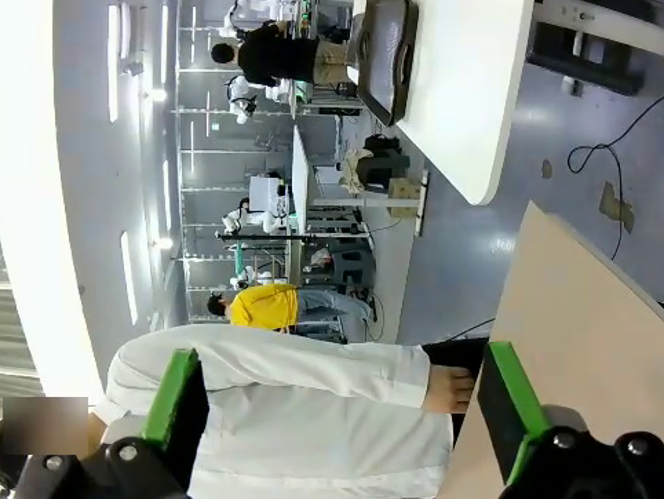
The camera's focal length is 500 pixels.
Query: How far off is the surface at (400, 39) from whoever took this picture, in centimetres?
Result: 95.7 centimetres.
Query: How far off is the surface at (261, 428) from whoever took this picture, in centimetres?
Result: 88.5 centimetres.
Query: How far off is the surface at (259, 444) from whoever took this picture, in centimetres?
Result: 87.7 centimetres.
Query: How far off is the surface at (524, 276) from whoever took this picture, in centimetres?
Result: 54.9 centimetres.
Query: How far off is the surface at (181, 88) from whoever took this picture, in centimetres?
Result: 524.5 centimetres.
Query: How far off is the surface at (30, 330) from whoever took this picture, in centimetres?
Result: 379.2 centimetres.
